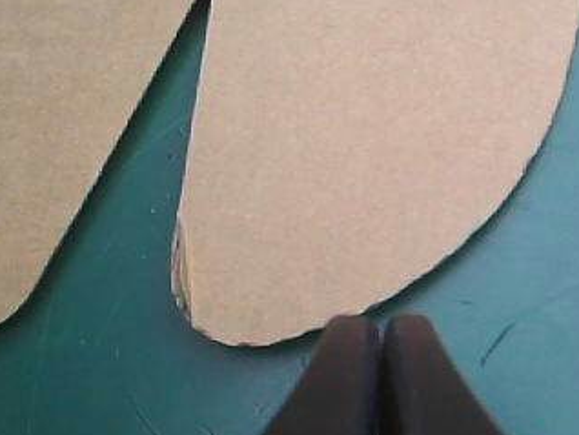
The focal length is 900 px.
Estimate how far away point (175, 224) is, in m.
0.217
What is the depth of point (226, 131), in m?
0.222
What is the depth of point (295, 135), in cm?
22.1
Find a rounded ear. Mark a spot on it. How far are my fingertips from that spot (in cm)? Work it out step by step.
Where the fingertips would meet: pixel (377, 379), depth: about 12.2 cm
Rounded ear: pixel (388, 111), depth: about 22.1 cm
Forward = object depth - fingertip depth = 22.1 - 12.2 = 9.9 cm
Right of the fingertips: about 0.4 cm
Down from the fingertips: about -4.0 cm
Total distance = sqrt(forward^2 + right^2 + down^2) = sqrt(9.9^2 + 0.4^2 + (-4.0)^2) = 10.7 cm
